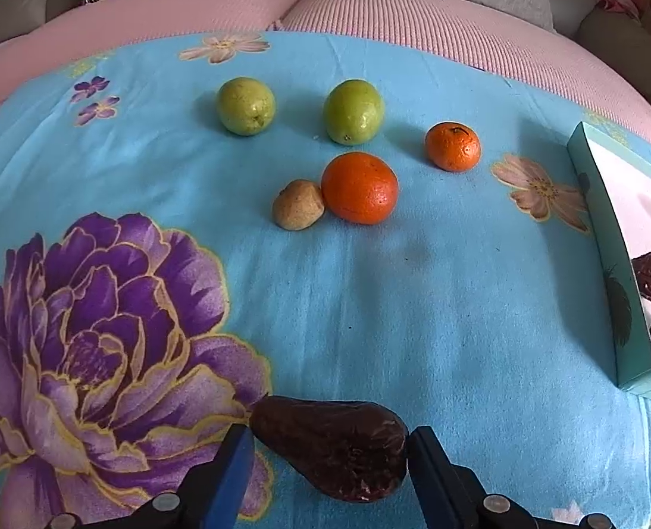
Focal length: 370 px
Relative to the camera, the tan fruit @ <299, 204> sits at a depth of 171 mm.
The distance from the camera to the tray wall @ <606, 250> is 186 mm.
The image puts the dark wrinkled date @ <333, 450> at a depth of 98 mm.
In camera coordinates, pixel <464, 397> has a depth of 136 mm.
